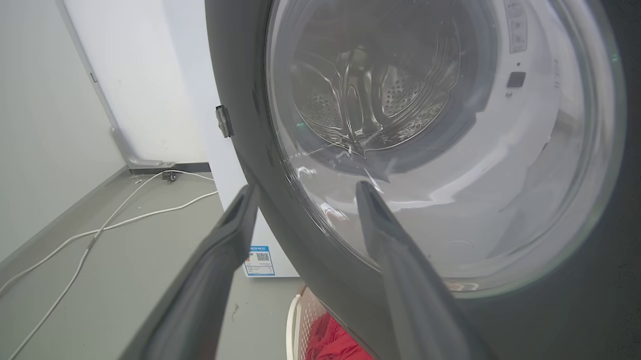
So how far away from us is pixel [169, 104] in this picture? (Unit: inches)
39.0
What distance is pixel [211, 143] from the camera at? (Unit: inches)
16.5
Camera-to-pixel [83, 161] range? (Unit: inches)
35.6
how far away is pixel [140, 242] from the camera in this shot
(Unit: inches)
31.5
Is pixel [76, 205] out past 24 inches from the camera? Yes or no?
Yes.
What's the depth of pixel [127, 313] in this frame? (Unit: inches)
23.3
